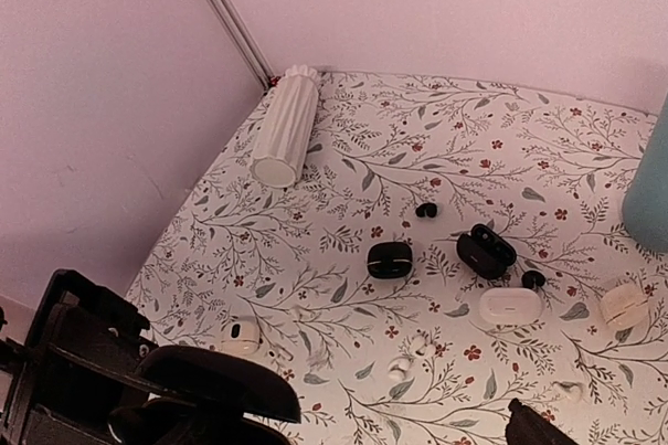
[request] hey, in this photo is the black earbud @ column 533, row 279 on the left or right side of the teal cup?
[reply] Left
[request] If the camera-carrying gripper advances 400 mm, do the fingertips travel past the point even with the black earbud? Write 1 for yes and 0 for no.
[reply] 1
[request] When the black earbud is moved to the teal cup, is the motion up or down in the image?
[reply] Up
